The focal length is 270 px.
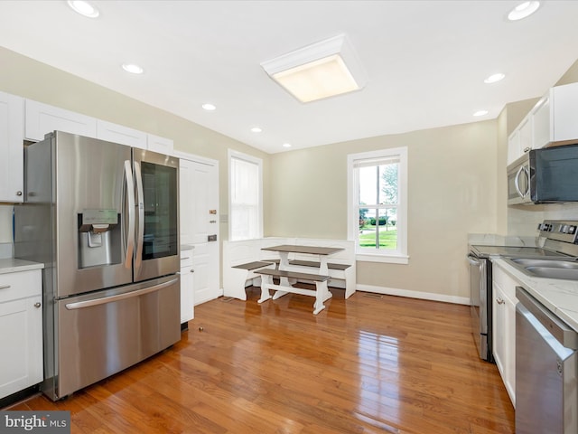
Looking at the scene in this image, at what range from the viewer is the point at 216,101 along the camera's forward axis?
3.05 m

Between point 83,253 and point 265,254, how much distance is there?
318cm

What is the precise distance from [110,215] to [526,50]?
348cm

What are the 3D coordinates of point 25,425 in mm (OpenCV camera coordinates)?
(-1588, 1256, 1621)

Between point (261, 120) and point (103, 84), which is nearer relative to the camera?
point (103, 84)

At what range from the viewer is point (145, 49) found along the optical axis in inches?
82.9

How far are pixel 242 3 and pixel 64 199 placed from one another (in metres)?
1.71

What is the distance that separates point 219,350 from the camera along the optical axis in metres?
2.53

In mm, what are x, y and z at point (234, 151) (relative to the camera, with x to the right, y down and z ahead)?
(-906, -1086, 4457)

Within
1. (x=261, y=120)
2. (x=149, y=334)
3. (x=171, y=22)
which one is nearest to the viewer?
(x=171, y=22)

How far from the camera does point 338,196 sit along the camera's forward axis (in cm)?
474

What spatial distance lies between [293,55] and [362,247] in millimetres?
3273

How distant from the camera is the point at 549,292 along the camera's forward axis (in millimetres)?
1253

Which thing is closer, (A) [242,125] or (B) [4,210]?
(B) [4,210]

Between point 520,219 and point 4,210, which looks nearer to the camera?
point 4,210

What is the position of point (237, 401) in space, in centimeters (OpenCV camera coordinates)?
(-35, 126, 183)

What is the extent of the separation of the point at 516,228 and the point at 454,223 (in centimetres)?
78

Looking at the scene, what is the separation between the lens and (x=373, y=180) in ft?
14.8

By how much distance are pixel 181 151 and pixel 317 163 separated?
2.39m

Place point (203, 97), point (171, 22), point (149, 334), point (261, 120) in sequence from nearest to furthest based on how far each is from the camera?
point (171, 22), point (149, 334), point (203, 97), point (261, 120)

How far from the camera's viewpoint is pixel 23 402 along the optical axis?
1.80 metres

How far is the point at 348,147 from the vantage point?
4.64m

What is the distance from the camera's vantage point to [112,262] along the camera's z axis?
6.77 feet
